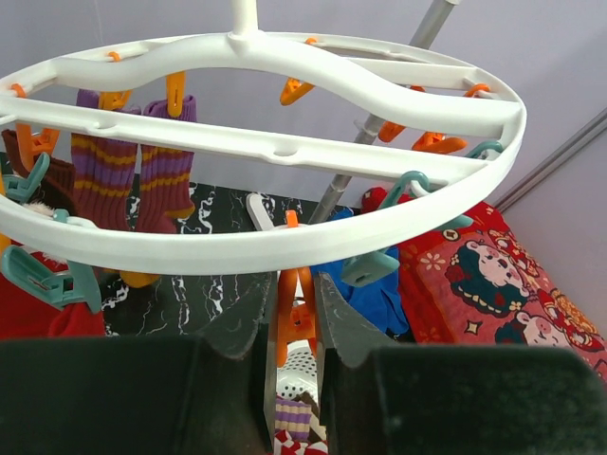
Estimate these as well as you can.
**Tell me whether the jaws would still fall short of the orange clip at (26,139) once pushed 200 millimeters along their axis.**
no

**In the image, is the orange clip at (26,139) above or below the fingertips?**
above

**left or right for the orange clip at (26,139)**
left

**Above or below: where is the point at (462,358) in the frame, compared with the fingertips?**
below

